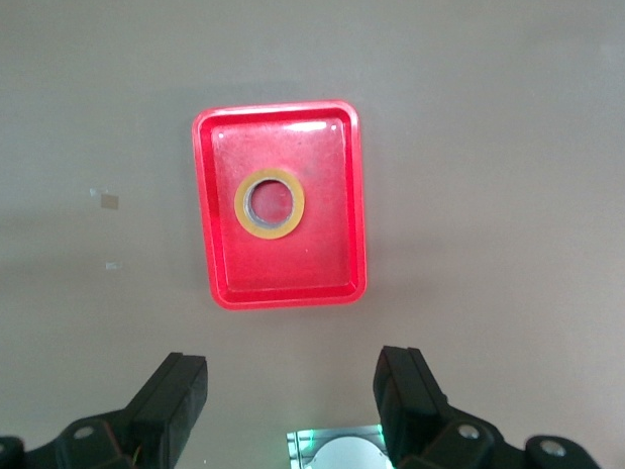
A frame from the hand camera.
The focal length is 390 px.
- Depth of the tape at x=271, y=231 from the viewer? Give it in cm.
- 63.0 cm
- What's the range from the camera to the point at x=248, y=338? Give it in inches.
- 28.0 in
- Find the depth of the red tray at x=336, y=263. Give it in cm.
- 67.9 cm
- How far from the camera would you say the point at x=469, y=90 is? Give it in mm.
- 619 mm
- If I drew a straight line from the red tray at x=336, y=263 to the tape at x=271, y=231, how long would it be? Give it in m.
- 0.131 m
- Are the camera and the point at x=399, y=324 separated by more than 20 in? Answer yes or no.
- yes
